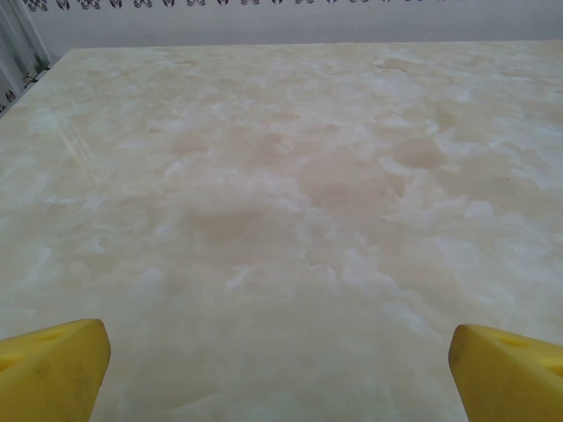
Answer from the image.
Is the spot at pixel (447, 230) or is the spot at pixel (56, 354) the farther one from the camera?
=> The more distant is the spot at pixel (447, 230).
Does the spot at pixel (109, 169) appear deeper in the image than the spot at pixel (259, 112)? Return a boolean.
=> False
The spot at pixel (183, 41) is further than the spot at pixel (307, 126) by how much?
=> Around 13.0cm, I think.
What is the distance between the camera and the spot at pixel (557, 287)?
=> Approximately 17.7cm.
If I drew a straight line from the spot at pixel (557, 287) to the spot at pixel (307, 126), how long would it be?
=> roughly 19.3cm
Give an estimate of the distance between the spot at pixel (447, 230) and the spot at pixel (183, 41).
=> Looks like 36.7cm.
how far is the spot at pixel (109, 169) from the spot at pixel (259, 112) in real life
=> 12.8cm
